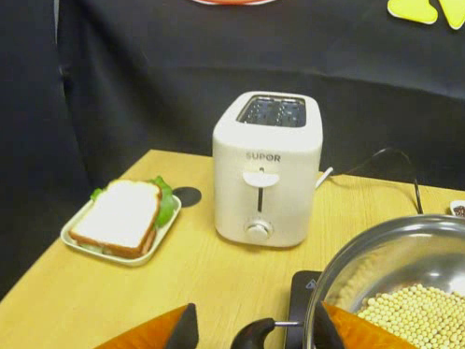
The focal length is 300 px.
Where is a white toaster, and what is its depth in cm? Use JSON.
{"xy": [269, 125], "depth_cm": 31.1}
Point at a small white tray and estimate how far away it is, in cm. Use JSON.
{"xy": [161, 231], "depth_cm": 34.8}
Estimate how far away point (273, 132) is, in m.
0.295
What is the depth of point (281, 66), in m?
0.524
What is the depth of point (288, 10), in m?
0.465
